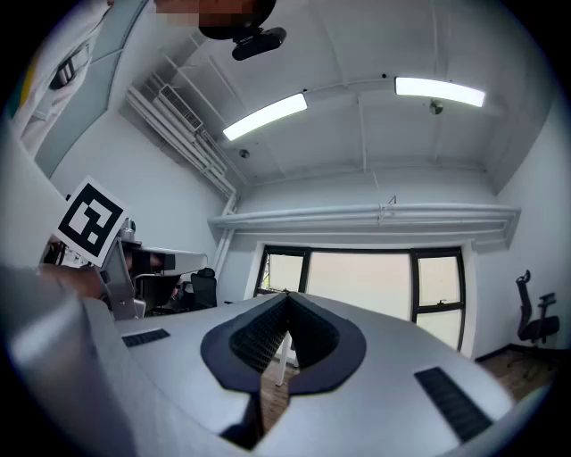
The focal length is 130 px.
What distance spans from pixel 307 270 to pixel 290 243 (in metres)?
0.525

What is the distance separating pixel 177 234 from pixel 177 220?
0.263m

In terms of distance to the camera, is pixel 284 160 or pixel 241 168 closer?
pixel 284 160

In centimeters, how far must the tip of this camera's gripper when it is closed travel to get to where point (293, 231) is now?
219.4

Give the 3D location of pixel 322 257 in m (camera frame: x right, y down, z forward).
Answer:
(0.590, 0.511, 2.233)

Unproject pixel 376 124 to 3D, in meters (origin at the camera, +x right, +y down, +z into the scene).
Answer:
(1.322, -1.549, 1.516)

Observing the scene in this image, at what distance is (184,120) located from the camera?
152.1cm

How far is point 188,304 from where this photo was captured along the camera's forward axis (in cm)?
165.2

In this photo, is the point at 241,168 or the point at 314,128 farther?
the point at 241,168

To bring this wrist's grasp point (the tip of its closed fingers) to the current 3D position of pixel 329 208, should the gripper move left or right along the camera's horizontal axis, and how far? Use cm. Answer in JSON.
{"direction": "right", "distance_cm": 51.2}

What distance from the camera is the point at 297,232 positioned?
2259mm

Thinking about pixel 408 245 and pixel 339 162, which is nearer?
pixel 408 245

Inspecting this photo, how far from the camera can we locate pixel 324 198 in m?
2.185

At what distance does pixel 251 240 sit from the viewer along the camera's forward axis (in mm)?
2599

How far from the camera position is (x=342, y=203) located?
78.98 inches

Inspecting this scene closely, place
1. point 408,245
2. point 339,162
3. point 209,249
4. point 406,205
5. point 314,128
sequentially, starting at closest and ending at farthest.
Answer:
point 406,205, point 408,245, point 314,128, point 339,162, point 209,249

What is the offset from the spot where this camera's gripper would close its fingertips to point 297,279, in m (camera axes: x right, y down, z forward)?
(0.176, 0.872, 2.186)

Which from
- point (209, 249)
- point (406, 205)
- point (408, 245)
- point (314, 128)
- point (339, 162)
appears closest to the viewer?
point (406, 205)

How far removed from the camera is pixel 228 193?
108.42 inches

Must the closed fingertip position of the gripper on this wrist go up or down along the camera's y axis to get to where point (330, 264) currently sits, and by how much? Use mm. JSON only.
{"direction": "down", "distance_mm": 558}

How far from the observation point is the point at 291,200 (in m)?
2.456

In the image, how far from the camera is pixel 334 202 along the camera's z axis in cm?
208.1

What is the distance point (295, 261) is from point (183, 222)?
2.247 metres

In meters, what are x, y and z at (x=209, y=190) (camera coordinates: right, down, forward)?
(-1.734, -0.817, 2.672)

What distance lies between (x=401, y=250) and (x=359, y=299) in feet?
3.200

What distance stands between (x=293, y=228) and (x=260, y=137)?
1766mm

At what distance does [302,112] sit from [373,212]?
175.8 centimetres
